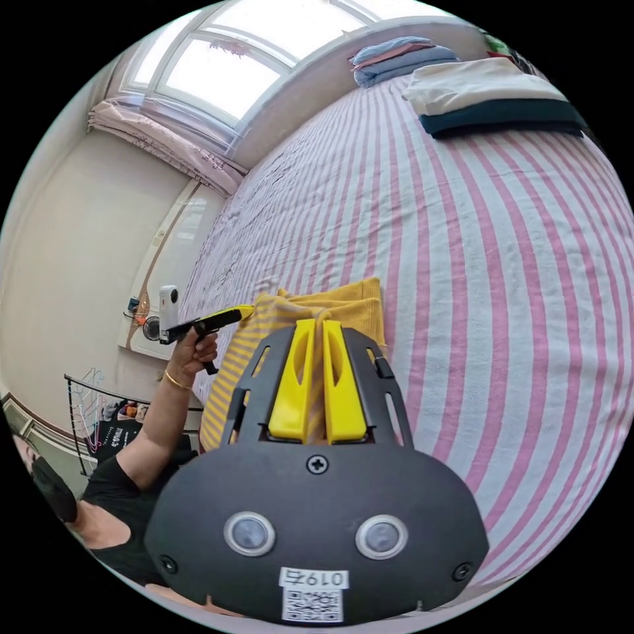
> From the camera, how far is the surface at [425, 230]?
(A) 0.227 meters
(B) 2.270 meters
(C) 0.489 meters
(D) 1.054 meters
(A)
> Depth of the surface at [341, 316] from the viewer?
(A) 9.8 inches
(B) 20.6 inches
(A)
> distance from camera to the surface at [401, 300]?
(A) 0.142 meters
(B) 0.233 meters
(B)
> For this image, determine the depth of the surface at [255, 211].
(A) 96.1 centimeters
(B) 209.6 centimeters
(A)
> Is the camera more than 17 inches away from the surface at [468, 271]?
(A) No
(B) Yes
(A)
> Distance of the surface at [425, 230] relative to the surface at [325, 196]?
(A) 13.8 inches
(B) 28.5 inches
(A)
